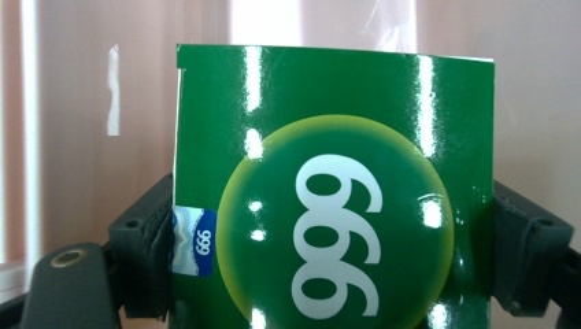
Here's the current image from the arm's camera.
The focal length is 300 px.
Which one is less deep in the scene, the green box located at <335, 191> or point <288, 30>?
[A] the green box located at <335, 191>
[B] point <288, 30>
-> A
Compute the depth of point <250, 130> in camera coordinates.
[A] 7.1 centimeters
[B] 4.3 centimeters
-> A
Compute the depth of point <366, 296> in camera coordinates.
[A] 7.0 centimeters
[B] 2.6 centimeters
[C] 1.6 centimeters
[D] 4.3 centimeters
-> A
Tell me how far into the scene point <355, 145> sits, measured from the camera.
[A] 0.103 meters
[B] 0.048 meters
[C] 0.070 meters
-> C
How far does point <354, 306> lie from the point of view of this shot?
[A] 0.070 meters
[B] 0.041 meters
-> A
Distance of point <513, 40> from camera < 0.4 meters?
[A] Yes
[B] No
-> A
